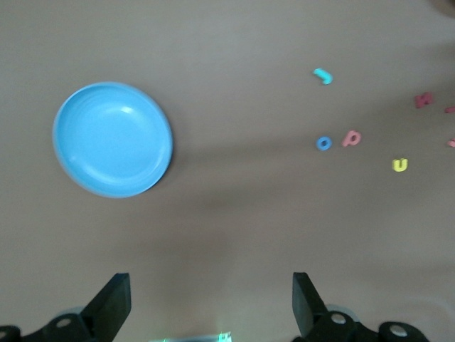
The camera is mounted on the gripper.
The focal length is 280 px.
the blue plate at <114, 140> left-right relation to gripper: Left.
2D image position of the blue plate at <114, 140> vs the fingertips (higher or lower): Higher.
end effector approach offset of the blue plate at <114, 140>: 0.33 meters.
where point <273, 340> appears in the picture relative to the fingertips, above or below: Below.
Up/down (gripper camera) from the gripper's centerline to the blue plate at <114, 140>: Up.
